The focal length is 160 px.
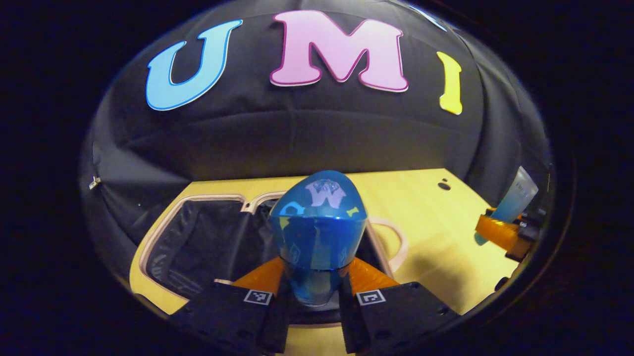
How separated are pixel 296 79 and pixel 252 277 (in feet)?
1.324

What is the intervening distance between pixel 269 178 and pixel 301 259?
49.8 cm

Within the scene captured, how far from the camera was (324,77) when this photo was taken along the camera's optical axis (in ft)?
0.996

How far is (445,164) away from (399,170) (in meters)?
0.263

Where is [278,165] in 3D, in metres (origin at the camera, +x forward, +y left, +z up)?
(0.489, 0.130, 0.055)

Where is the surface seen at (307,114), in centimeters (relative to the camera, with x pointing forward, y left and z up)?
(37.4, 3.3, 19.0)

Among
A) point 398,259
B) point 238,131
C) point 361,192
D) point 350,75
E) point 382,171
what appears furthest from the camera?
point 382,171

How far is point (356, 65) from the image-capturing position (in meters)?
0.284

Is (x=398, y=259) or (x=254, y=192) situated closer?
(x=398, y=259)

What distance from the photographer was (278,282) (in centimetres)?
8.0

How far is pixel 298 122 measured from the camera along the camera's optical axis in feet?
1.268

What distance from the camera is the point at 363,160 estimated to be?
19.87 inches

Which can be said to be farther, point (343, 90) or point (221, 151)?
point (221, 151)

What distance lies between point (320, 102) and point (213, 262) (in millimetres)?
463

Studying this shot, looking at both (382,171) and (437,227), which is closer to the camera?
(437,227)

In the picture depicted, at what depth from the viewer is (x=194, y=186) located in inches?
20.50

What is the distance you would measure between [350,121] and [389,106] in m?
0.125

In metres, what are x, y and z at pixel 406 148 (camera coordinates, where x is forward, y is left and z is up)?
(0.477, -0.293, 0.126)

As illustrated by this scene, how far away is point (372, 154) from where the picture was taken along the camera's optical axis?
19.22 inches

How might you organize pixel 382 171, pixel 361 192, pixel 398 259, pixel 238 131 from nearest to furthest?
pixel 398 259, pixel 238 131, pixel 361 192, pixel 382 171

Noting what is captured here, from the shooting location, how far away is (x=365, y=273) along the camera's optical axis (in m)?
0.091

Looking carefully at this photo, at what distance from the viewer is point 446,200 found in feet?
1.337

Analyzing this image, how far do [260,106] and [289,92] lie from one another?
0.265 ft
